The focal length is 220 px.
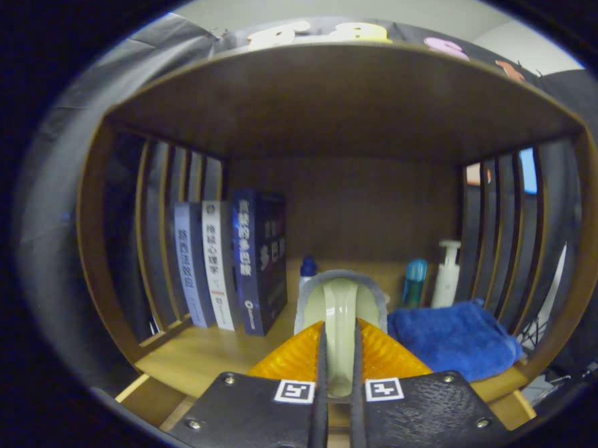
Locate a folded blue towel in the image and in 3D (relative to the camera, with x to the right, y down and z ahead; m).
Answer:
[454, 336], at (0.185, 0.161, 0.186)

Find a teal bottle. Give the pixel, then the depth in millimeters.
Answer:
(415, 280), 320 millimeters

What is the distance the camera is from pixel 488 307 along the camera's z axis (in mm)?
237

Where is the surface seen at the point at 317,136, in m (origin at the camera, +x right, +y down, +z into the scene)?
(0.023, -0.162, 0.328)

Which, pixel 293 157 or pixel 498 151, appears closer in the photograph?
pixel 498 151

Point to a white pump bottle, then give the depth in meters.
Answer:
(446, 273), 0.313 meters

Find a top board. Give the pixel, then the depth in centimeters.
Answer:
[337, 102], 21.7 centimeters

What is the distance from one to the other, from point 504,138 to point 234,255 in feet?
1.446

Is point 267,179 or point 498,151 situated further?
point 267,179

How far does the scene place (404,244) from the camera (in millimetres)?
404

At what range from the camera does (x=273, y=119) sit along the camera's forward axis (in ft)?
0.901

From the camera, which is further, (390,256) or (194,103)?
(390,256)

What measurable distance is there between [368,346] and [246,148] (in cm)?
41.0

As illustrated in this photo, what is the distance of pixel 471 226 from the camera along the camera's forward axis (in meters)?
0.336

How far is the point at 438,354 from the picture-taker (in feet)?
0.541

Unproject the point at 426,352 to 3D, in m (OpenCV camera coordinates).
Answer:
(0.137, 0.168, 0.177)

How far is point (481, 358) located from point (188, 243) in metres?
0.427

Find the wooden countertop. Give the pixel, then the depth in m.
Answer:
(202, 356), 0.232 m

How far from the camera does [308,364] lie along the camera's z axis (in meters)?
0.082

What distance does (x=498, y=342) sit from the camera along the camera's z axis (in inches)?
5.54

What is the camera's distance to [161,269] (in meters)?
0.303

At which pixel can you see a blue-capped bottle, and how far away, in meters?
(307, 269), 0.362 meters

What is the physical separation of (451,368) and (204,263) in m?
0.375
